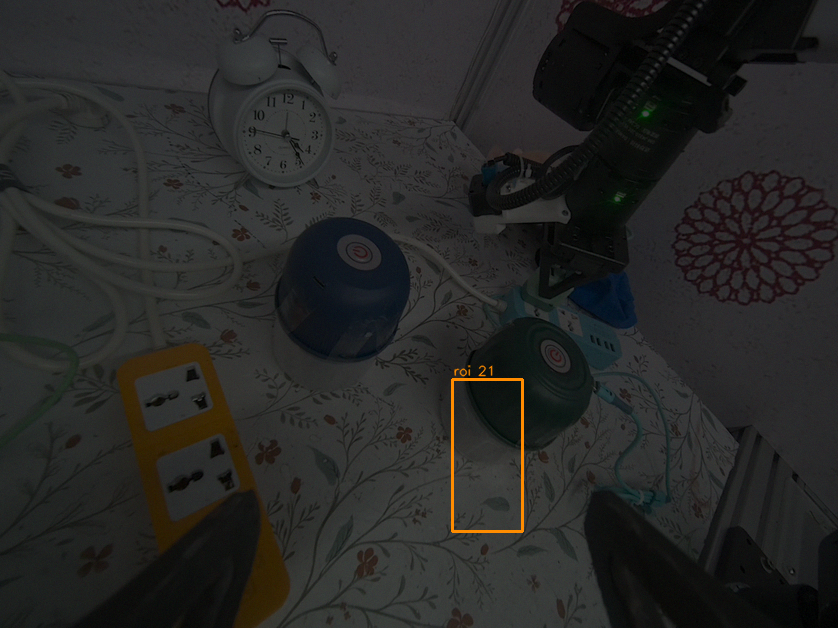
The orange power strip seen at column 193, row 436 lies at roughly 20.6 cm from the camera.
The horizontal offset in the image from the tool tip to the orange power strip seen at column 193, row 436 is 13.9 cm to the left.
